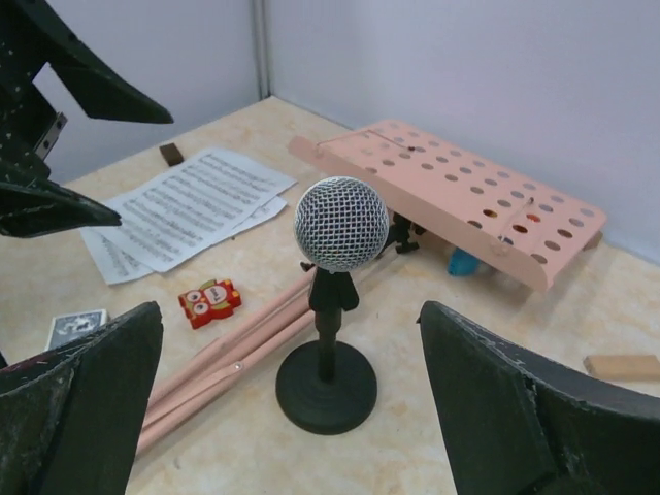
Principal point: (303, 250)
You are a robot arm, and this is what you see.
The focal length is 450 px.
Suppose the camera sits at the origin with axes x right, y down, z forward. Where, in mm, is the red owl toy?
-120, 66, 557
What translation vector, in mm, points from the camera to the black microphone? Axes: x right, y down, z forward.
24, 136, 471
